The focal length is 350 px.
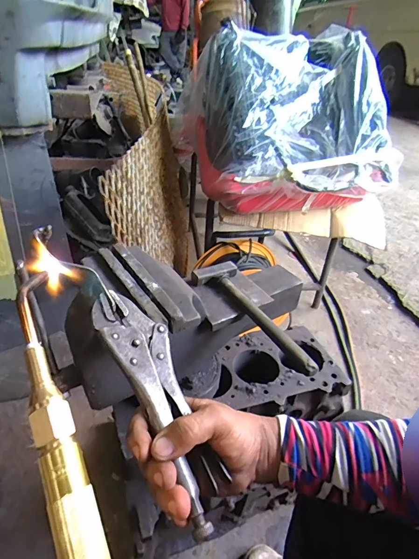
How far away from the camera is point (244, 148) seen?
889mm

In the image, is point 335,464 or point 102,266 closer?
point 335,464

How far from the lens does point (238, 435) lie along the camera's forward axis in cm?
28.9

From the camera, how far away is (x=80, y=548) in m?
0.211

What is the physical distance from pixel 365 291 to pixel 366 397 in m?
0.583

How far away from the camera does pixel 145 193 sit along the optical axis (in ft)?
3.092

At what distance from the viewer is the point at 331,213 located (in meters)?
1.069

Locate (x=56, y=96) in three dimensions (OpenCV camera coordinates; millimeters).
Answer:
(-506, -604, 1160)

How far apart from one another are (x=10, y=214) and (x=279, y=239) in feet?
4.071

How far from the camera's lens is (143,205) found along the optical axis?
923 mm

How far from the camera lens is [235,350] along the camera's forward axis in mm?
726

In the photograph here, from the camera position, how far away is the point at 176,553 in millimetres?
695

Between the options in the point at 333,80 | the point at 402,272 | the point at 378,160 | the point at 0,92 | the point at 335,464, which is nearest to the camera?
the point at 335,464

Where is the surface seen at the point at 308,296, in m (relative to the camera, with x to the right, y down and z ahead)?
(0.399, 0.067, 1.417)

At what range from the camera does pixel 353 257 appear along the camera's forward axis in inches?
67.35

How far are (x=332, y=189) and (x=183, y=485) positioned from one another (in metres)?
0.785

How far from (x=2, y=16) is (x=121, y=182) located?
36.7 centimetres

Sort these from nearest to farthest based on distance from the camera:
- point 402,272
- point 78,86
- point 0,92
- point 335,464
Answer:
point 335,464, point 0,92, point 78,86, point 402,272

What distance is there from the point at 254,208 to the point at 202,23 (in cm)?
191.2

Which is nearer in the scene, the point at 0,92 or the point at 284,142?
the point at 0,92

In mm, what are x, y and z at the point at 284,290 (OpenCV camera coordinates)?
(139, 21, 653)

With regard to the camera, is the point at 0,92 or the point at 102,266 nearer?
the point at 102,266

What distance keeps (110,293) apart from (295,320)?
1049mm
